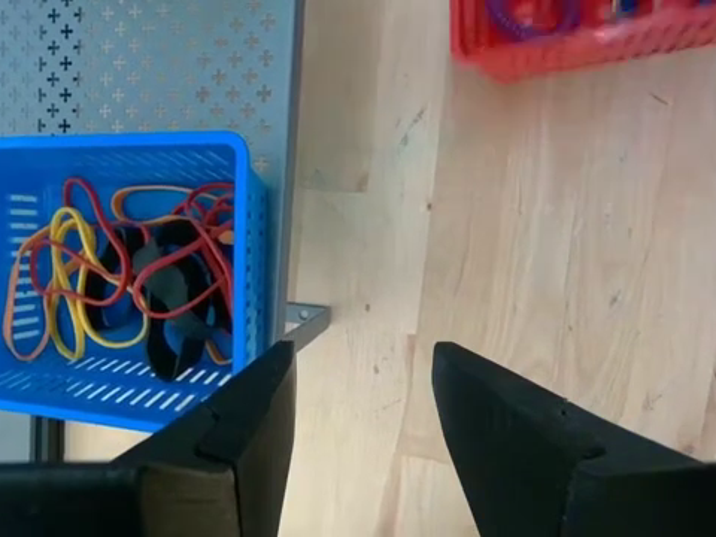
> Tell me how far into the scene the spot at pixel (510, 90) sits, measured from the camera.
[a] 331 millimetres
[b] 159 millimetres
a
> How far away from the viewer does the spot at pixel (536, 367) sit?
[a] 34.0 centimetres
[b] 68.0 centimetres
a
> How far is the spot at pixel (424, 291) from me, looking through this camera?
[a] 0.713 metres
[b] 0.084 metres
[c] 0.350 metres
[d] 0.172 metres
c
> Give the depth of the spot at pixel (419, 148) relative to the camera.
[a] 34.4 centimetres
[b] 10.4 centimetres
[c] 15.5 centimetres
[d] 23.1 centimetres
a
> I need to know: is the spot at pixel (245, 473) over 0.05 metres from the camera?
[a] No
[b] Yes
b
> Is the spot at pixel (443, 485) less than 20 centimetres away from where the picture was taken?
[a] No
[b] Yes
a
